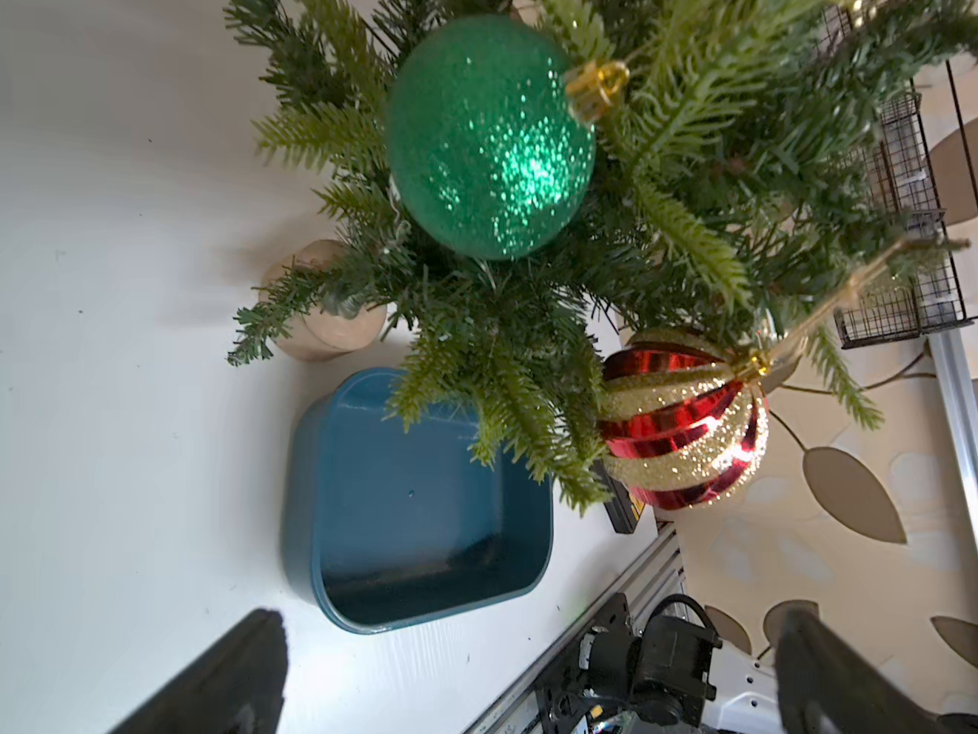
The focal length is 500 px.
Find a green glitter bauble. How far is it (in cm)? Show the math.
Position in the image: (491, 150)
Opposite edges: (392, 169), (568, 111)
Size in the image = sqrt((568 - 392)^2 + (169 - 111)^2) = 185 px
True size: about 4.3 cm
Depth = focal length * true size / size in the image = 500 * 4.3 / 185 = 11.6 cm
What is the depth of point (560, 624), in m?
0.56
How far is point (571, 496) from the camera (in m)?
0.15
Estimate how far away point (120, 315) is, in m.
0.29
